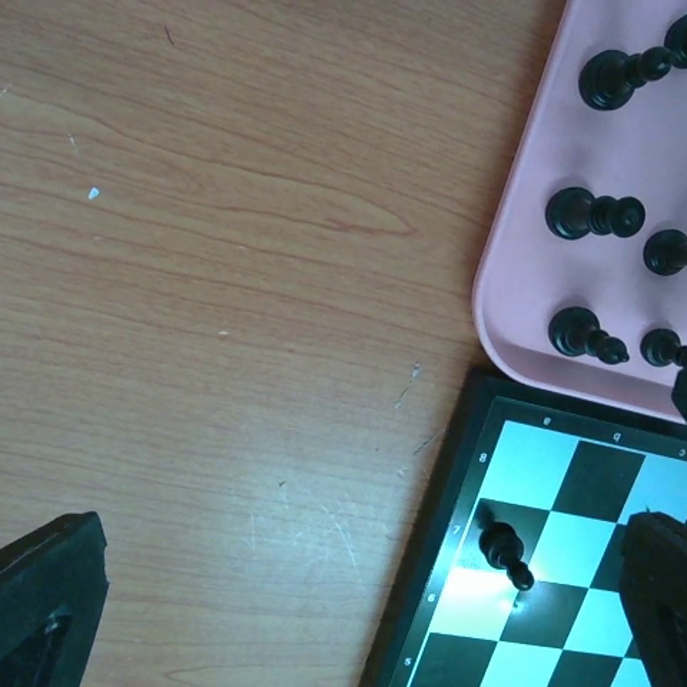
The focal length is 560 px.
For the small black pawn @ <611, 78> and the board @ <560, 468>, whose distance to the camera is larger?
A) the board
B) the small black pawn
A
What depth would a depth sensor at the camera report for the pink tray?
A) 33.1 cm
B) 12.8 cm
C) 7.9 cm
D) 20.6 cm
D
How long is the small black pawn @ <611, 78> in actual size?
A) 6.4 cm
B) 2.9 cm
B
